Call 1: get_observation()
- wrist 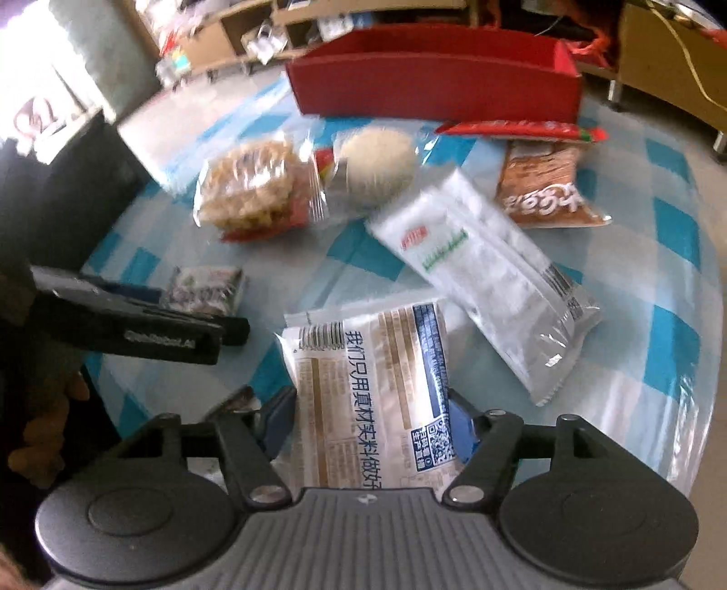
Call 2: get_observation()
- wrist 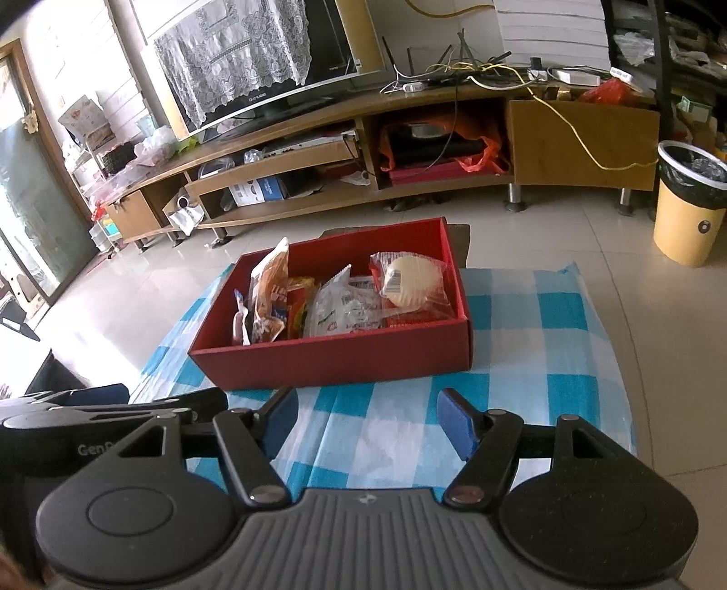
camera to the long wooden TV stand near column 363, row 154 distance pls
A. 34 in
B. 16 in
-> A
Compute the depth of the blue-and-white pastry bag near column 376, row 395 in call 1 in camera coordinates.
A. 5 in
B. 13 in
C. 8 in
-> A
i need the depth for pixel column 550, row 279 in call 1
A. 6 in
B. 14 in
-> A
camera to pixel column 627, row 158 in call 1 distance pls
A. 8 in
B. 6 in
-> A
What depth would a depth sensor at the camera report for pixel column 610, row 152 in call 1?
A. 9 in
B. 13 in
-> A
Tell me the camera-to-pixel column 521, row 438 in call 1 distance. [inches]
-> 3 in
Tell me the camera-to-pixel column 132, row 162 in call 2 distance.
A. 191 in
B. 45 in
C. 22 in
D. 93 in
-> B
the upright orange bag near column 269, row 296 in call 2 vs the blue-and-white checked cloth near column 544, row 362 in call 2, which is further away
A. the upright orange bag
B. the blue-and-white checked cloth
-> A
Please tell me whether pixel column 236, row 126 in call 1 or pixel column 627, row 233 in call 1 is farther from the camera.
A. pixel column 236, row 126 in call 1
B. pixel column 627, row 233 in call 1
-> A
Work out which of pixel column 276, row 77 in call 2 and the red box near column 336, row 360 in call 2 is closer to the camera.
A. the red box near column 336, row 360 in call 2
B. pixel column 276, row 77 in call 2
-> A
